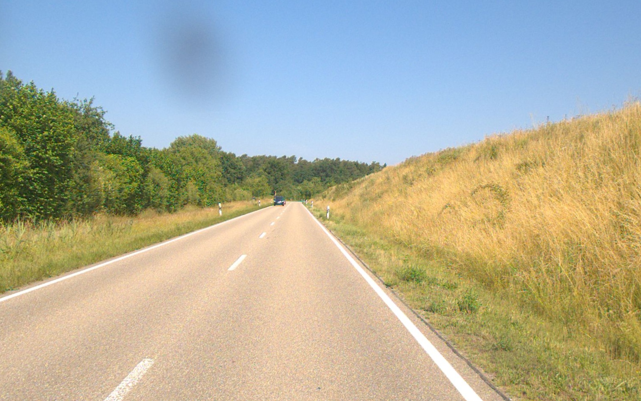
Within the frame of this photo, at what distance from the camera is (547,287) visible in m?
10.8

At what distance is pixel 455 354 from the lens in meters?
6.89

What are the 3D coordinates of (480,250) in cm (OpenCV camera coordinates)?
(335, 99, 1442)

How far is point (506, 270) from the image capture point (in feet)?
41.8

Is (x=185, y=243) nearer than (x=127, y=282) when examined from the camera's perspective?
No

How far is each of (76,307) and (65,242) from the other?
11459 millimetres

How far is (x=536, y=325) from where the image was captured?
8798 millimetres

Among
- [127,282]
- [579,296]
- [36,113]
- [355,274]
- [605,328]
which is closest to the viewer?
[605,328]

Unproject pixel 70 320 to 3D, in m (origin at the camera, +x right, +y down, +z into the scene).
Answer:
(-3.05, 1.39, 8.36)

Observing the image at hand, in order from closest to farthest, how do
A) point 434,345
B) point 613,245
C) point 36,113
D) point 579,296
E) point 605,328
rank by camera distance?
point 434,345 → point 605,328 → point 579,296 → point 613,245 → point 36,113

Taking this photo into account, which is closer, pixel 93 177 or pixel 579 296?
pixel 579 296

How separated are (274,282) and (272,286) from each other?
659 millimetres

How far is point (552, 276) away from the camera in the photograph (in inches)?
451

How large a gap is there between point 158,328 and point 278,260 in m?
8.86

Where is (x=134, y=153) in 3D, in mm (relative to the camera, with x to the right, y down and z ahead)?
(-14331, -3410, 52757)

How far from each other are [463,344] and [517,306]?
12.5 feet

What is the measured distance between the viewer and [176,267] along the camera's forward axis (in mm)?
14668

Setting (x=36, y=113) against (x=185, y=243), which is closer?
(x=185, y=243)

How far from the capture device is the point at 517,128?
1373 inches

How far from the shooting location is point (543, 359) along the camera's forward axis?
6.68m

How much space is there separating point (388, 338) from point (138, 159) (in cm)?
4846

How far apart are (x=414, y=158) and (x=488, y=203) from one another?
48.0m

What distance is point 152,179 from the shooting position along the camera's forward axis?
60.5m
